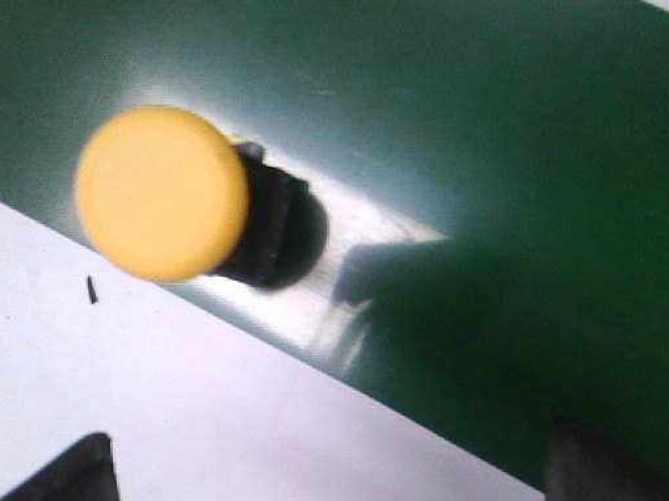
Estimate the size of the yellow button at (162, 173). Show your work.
True size ≈ 3.0 cm
Endpoints: (162, 106), (162, 281)
Size in the image = 281 - 106 = 175 px
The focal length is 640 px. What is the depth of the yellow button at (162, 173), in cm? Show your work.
Distance = focal length * true size / size in the image = 640 * 3.0 / 175 = 11.0 cm
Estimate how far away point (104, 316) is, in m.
0.296
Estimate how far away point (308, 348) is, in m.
0.214
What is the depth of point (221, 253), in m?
0.115
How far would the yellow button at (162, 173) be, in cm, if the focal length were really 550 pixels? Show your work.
Distance = focal length * true size / size in the image = 550 * 3.0 / 175 = 9.4 cm
